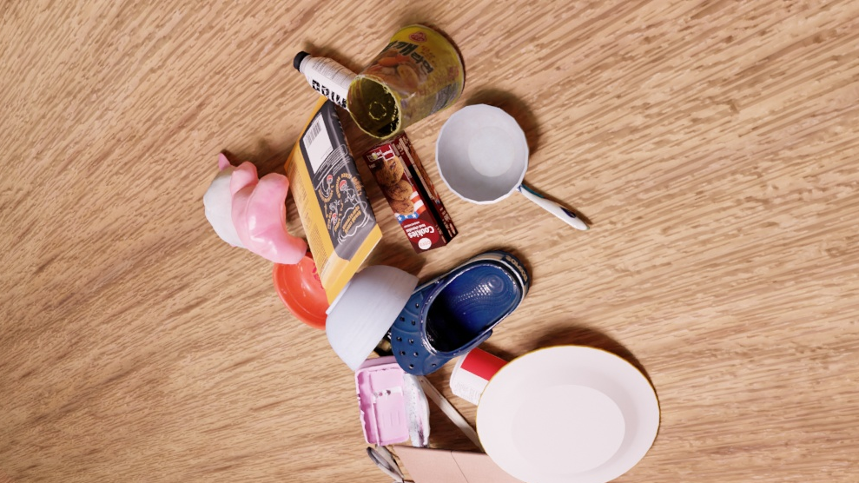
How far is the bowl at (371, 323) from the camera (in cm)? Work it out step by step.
Endpoints: (402, 270), (337, 356)
Real span ≈ 14.1 cm
Apparent span = √((402 - 337)² + (356 - 270)²) = 108 px
Focal length ≈ 800 px
Distance from the camera = focal length × real span / apparent span = 800 × 14.1 / 108 = 104.4 cm
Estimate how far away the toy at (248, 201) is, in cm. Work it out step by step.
Endpoints: (203, 201), (305, 242)
Real span ≈ 15.1 cm
Apparent span = √((305 - 203)² + (242 - 201)²) = 110 px
Distance from the camera = focal length × real span / apparent span = 800 × 15.1 / 110 = 109.8 cm
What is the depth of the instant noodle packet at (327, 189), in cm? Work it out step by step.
Endpoints: (322, 100), (331, 302)
Real span ≈ 25.1 cm
Apparent span = √((331 - 322)² + (302 - 100)²) = 202 px
Distance from the camera = focal length × real span / apparent span = 800 × 25.1 / 202 = 99.4 cm
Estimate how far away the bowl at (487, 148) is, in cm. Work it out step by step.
Endpoints: (481, 103), (481, 204)
Real span ≈ 11.1 cm
Apparent span = 204 - 103 = 101 px
Distance from the camera = focal length × real span / apparent span = 800 × 11.1 / 101 = 87.9 cm
